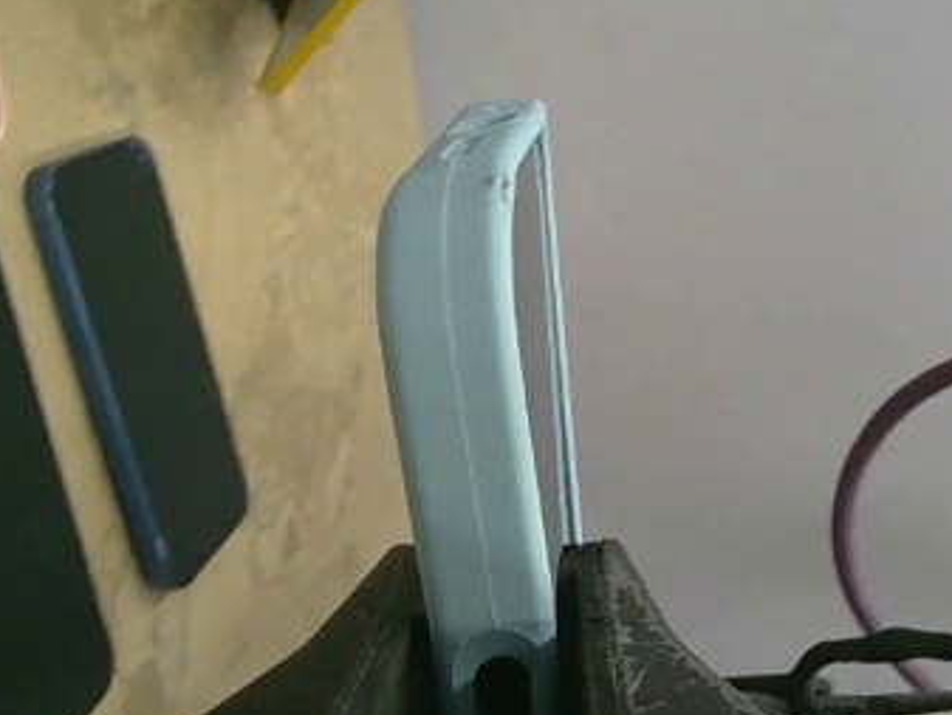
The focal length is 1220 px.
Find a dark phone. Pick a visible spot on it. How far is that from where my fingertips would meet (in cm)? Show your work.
Where the fingertips would meet: at (513, 565), depth: about 14.8 cm
Dark phone: at (97, 204), depth: about 38.7 cm
Ahead = object depth - fingertip depth = 38.7 - 14.8 = 23.9 cm
Right of the fingertips: about -14.6 cm
Down from the fingertips: about -7.4 cm
Distance = sqrt(ahead^2 + right^2 + down^2) = sqrt(23.9^2 + (-14.6)^2 + (-7.4)^2) = 29.0 cm
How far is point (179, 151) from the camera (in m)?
0.454
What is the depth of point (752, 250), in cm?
76.7
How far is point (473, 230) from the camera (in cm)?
10.7
